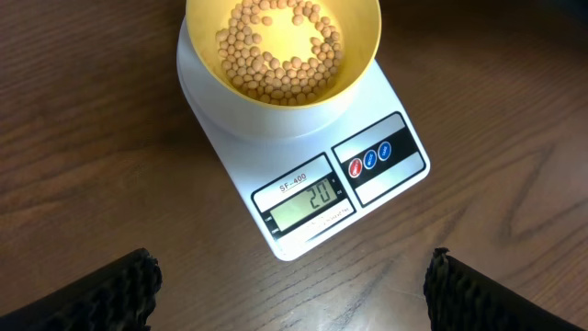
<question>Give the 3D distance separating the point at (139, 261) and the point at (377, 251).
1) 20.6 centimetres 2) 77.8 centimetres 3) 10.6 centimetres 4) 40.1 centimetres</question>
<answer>1</answer>
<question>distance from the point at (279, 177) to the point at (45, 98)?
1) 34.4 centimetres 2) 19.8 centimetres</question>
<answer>2</answer>
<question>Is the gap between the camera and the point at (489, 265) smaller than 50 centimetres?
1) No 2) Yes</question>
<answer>2</answer>
